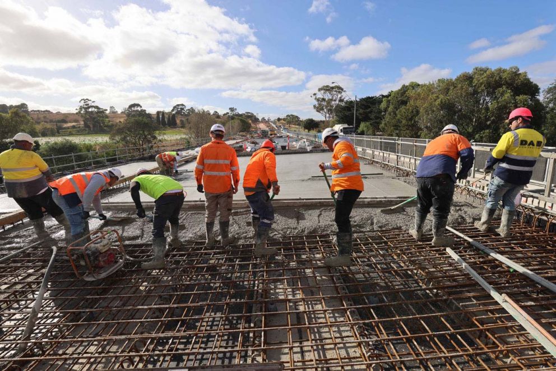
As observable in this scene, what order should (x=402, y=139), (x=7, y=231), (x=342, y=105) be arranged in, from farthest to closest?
(x=342, y=105), (x=402, y=139), (x=7, y=231)

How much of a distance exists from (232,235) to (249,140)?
2438 centimetres

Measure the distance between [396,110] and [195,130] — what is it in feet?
81.3

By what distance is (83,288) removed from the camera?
3039 millimetres

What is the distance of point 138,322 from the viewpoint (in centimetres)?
279

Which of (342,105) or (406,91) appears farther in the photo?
(342,105)

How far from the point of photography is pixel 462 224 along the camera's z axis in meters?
4.47

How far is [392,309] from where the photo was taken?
2.67 meters

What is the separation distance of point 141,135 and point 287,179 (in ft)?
54.8

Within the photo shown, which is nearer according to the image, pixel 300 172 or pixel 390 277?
pixel 390 277

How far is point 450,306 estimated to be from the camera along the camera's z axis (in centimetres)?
292

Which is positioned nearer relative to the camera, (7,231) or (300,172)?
(7,231)

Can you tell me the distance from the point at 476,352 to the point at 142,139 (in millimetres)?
23110

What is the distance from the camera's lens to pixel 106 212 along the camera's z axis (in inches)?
208

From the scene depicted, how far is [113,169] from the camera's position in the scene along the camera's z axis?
391 centimetres

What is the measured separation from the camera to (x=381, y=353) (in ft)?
7.51

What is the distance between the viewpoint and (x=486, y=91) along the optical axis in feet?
58.9

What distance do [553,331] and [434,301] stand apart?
0.98 meters

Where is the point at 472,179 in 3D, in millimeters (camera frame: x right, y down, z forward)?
(4307, -130, 5742)

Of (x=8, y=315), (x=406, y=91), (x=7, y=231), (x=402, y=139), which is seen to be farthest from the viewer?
(x=406, y=91)

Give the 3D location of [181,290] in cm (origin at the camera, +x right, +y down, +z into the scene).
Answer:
(-121, 131, 324)

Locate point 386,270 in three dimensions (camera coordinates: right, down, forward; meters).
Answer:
(1.31, 1.03, 3.13)

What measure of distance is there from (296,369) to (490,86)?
23.1 metres
